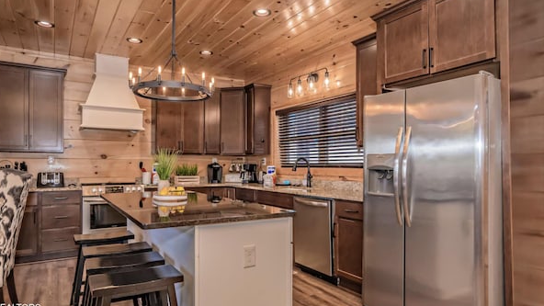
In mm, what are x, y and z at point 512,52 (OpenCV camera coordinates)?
(1456, -607, 2262)

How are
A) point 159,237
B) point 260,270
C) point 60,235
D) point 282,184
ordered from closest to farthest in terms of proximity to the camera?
point 260,270, point 159,237, point 60,235, point 282,184

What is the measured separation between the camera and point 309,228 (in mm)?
3764

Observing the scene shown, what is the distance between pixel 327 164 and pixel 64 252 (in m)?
3.29

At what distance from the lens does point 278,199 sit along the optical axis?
4.19 m

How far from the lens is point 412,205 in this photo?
2.48m

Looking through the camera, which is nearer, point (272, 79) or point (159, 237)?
point (159, 237)

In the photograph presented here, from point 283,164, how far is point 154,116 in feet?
6.59

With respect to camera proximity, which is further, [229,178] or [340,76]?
[229,178]

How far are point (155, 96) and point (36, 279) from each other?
2.25 metres

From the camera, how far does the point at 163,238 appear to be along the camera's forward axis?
8.31 feet

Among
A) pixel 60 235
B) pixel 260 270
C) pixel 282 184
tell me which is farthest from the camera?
pixel 282 184

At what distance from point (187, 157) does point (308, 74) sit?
224cm

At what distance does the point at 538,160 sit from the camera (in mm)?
2320

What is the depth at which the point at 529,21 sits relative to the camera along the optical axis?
2297 mm

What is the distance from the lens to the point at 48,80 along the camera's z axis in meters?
4.47

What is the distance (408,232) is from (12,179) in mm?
2601

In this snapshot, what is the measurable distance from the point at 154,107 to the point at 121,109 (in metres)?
0.67

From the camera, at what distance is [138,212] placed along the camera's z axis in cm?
208

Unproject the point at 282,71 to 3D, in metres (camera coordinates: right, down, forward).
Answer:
(0.15, -1.18, 5.31)

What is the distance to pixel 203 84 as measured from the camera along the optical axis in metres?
2.68

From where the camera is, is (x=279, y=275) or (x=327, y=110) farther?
(x=327, y=110)

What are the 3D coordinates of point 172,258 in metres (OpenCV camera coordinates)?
(-0.65, 0.69, 2.36)
